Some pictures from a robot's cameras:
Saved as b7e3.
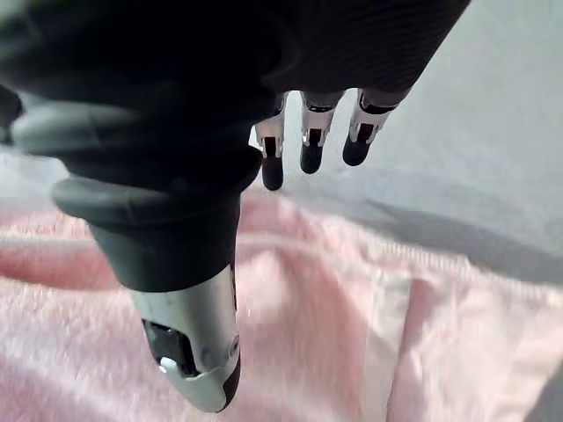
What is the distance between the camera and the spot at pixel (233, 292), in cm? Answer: 7.1 centimetres
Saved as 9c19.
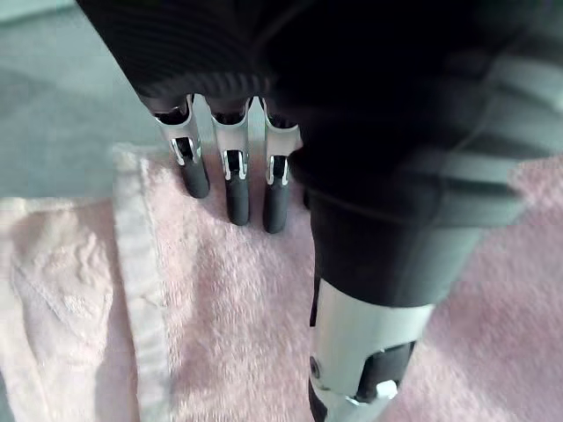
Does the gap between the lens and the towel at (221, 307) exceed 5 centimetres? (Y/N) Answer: Y
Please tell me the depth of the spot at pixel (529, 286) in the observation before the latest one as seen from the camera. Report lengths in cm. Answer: 18.2 centimetres
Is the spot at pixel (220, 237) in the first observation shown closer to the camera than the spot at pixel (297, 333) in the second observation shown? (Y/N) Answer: Y
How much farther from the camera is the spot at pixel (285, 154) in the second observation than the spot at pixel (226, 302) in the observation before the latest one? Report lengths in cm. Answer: 5.4 centimetres
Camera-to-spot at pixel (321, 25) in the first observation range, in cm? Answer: 5.0 centimetres
